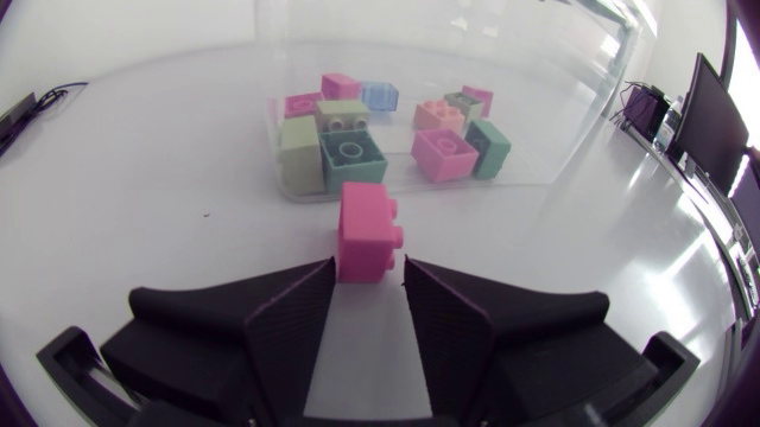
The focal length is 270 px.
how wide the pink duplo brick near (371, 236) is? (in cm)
2.4 cm
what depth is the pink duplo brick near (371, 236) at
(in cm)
9.2 cm
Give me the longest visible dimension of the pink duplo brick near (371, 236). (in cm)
4.3 cm
